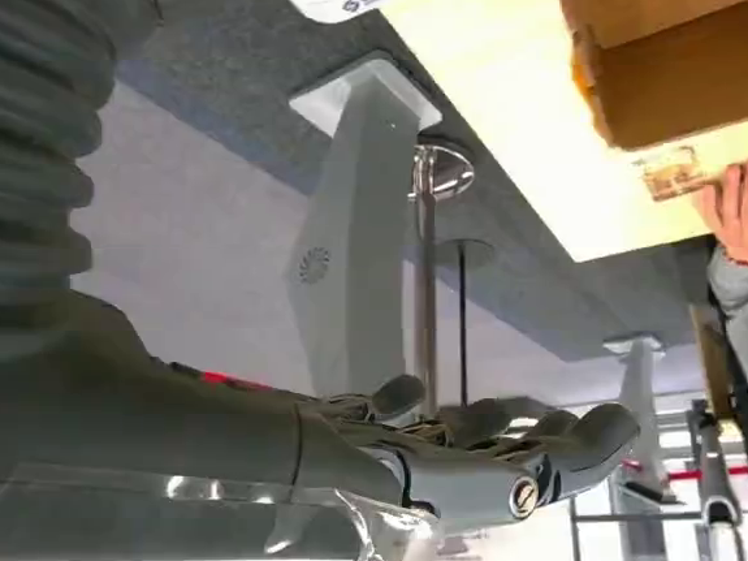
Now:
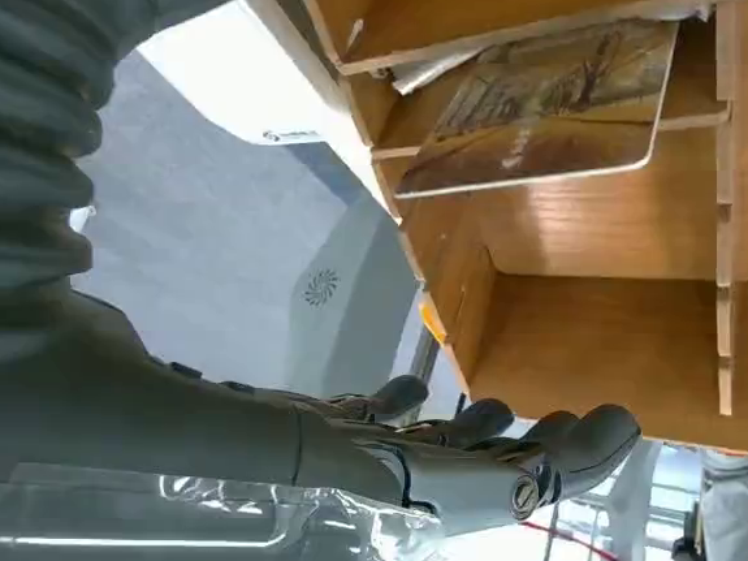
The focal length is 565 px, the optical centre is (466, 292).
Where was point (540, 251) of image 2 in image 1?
[640, 12]
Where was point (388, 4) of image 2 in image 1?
out of view
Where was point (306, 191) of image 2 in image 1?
[252, 190]
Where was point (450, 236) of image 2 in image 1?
[577, 2]
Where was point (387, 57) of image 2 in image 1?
out of view
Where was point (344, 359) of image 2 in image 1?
[353, 323]
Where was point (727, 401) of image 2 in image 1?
out of view
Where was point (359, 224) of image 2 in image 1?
[327, 194]
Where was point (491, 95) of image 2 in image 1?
out of view
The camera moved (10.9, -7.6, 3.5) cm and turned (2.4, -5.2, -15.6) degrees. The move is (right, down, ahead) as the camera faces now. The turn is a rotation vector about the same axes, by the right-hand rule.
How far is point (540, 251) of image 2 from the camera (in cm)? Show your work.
Same point in image 1: (640, 12)
Lens distortion: small
Without the rotation = (640, 12) rotated by (-2.4, 5.2, 15.6) degrees = (762, 95)
Parallax in x = 762 - 540 = 222 px
Pixels from centre = 762 - 466 = 296 px
Depth = (focal length · move right - pixels from centre · move ahead) / parallax = (565 · 10.9 - 296 · 3.5) / 222 = (6158.5 - 1036) / 222 = 5122.5 / 222 = 23.1 cm
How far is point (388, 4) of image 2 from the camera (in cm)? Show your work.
Same point in image 1: out of view, so can't triangulate
Depth by eye ≈ 15.9 cm
